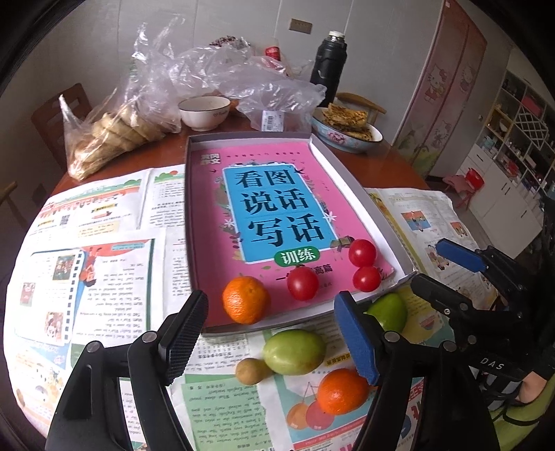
- Distance of pixel column 325, row 381 from the lens? Round it.
- 5 inches
- Distance of pixel column 302, row 219 from the lens? Round it.
- 10 inches
- Distance of pixel column 112, row 198 from the lens? Round it.
- 10 inches
- Distance of pixel column 210, row 303 from the lens? Round it.
- 7 inches
- Distance of pixel column 223, row 365 from the lens? Round it.
- 6 inches
